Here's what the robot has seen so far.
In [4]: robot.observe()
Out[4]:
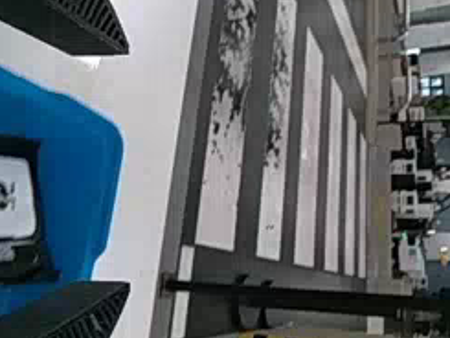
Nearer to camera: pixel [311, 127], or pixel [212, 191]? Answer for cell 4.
pixel [212, 191]

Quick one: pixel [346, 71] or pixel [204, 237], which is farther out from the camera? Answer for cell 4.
pixel [346, 71]

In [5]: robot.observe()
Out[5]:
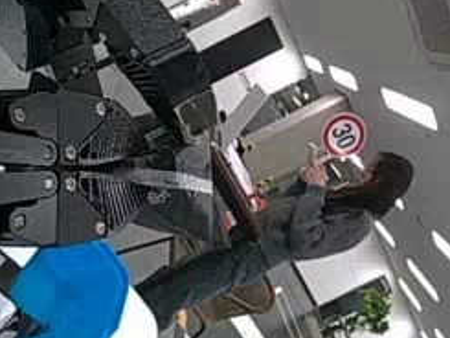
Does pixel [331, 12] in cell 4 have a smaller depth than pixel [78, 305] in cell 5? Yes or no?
No

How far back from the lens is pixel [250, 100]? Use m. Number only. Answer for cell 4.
2.60

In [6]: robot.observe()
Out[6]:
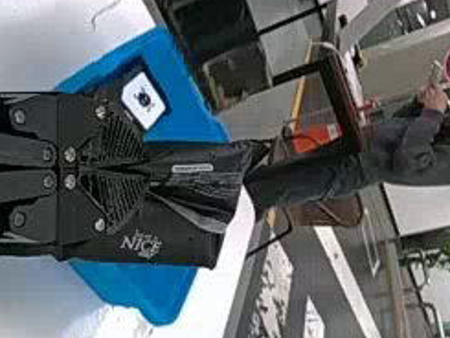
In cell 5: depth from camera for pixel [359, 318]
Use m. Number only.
7.73

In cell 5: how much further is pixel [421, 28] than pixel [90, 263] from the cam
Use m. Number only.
2.64

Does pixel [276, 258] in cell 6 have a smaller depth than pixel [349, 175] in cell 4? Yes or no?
Yes

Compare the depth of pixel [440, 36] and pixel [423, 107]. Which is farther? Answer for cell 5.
pixel [423, 107]

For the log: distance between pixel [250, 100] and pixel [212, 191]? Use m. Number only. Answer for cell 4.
0.77

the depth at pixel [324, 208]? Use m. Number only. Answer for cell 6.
1.98

